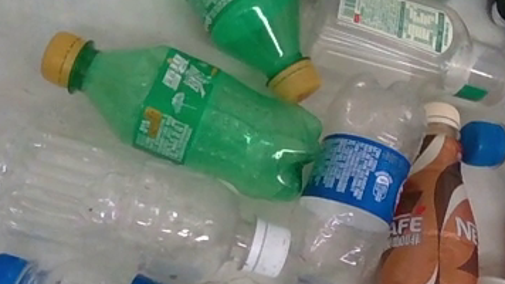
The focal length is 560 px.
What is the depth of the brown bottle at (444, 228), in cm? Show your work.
True span ≈ 5.0 cm
Endpoints: (392, 228), (475, 228)
Span in the image = 475 - 392 = 83 px
Distance from the camera = focal length * true span / span in the image = 560 * 5.0 / 83 = 33.7 cm
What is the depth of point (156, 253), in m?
0.292
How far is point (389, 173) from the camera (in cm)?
32.5
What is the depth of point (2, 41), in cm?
33.9
